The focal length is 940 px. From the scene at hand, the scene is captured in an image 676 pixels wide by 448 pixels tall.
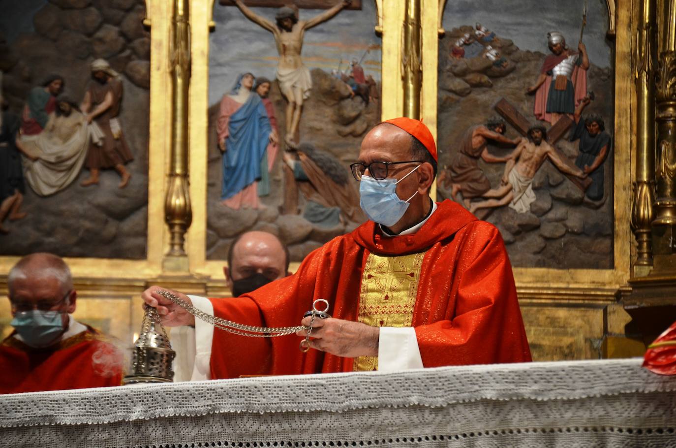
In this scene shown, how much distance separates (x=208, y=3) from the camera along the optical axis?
24.9 ft

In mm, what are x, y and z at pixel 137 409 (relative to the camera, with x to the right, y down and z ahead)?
(-597, 552, 2793)

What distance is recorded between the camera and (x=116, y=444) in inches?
111

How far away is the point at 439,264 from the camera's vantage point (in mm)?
4004

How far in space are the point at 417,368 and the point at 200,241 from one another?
4558 mm

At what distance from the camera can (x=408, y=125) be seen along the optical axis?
4.20 metres

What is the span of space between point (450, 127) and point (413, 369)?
16.6ft

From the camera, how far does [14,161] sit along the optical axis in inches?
287

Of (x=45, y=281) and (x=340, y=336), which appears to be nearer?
(x=340, y=336)

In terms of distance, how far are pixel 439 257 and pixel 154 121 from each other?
4.03m

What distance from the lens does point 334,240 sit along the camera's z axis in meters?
4.36

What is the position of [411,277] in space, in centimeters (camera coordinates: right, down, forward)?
(32, 24, 409)

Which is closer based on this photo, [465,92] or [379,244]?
[379,244]

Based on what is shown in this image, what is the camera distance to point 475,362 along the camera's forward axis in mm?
3453

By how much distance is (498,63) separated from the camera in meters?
7.65

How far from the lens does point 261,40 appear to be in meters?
7.62

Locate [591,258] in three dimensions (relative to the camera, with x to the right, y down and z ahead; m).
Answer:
(2.00, 0.27, 7.41)

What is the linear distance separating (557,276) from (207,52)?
330 cm

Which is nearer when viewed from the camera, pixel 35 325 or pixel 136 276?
pixel 35 325

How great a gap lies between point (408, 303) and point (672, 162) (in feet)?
12.4

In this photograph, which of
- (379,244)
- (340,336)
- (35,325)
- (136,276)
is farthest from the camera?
(136,276)

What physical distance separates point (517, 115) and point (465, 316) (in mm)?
4338

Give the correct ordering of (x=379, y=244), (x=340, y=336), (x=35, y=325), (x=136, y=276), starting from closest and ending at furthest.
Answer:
(x=340, y=336) → (x=379, y=244) → (x=35, y=325) → (x=136, y=276)
